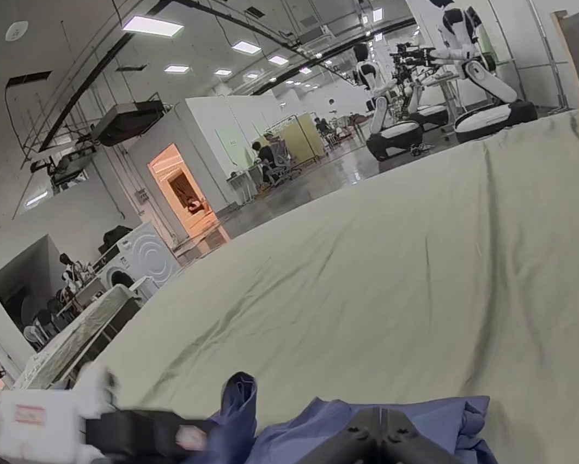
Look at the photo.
From where the camera sits, does pixel (560, 81) lie nearer than pixel (190, 72)? Write 1 for yes and 0 for no. Answer: 1
How far into the scene is pixel (434, 236), counting from the camera in meters? Answer: 0.45 m
Estimate the camera's range to pixel (560, 248). Measure in meters. Answer: 0.26 m
Which one is farther, camera-wise: pixel (405, 182) or pixel (317, 12)? Answer: Pixel (317, 12)
What is the Euclidean distance between pixel (560, 81) and pixel (560, 248) in meters? Answer: 3.38 m
